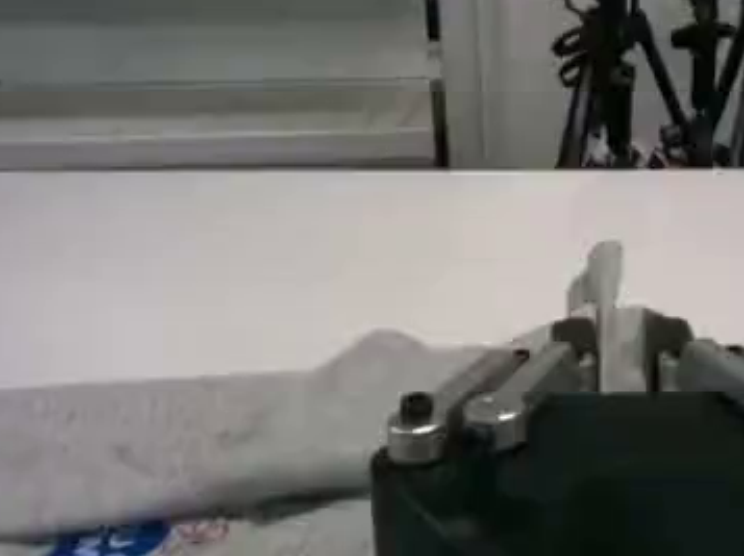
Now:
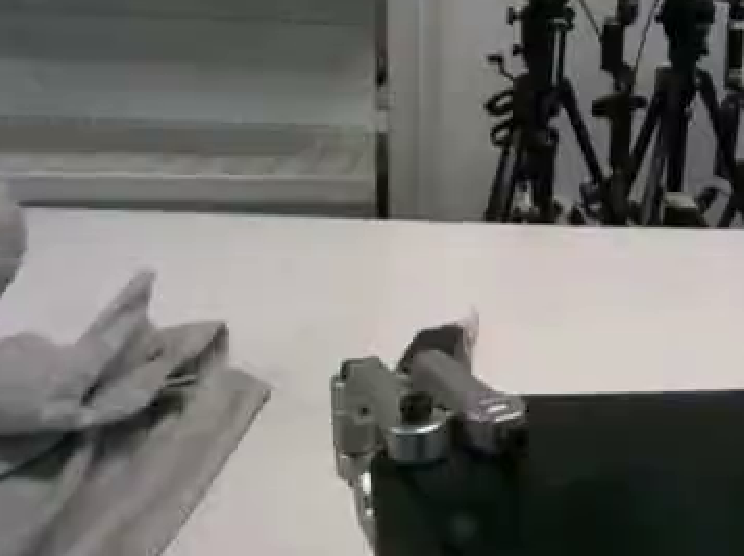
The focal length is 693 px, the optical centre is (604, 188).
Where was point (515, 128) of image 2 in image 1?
[586, 65]
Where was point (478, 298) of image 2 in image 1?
[547, 267]
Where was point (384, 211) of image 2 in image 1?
[445, 163]
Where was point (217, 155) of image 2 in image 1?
[267, 113]
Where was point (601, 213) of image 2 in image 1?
[683, 159]
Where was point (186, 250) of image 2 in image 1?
[202, 216]
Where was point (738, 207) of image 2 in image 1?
out of view
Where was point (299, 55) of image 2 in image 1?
[348, 2]
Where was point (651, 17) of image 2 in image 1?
out of view
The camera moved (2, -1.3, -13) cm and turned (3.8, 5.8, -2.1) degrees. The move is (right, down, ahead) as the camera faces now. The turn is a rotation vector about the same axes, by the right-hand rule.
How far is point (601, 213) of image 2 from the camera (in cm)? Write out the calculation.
In image 1: (683, 159)
Lens distortion: small
With the camera's turn undone = (683, 159) rotated by (-3.8, -5.8, 2.1) degrees = (613, 207)
Shift in x = 613 − 601 = 12 px
Pixels from centre = 613 − 604 = 9 px
Depth = (focal length × move right − pixels from centre × move ahead) ÷ shift = (693 × 2 − 9 × (-13)) ÷ 12 = (1386 − (-117)) ÷ 12 = 1503 ÷ 12 = 125.2 cm
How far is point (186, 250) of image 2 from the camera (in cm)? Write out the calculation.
In image 1: (202, 216)
Lens distortion: small
With the camera's turn undone = (202, 216) rotated by (-3.8, -5.8, 2.1) degrees = (98, 249)
Shift in x = 98 − 186 = -88 px
Pixels from centre = 98 − 604 = -506 px
Depth = (focal length × move right − pixels from centre × move ahead) ÷ shift = (693 × 2 − (-506) × (-13)) ÷ (-88) = (1386 − 6578) ÷ (-88) = -5192 ÷ (-88) = 59.0 cm
